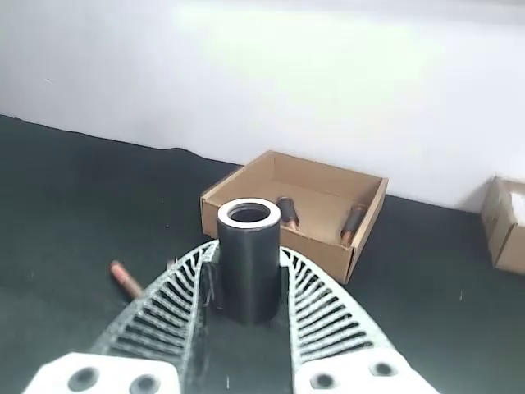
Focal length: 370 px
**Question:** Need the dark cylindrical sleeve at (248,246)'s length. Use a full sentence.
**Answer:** Lengthwise, the dark cylindrical sleeve at (248,246) comes in at around 4.2 centimeters.

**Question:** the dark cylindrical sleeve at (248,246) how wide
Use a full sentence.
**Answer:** A gripper closing on the dark cylindrical sleeve at (248,246) needs an opening of about 2.0 centimeters.

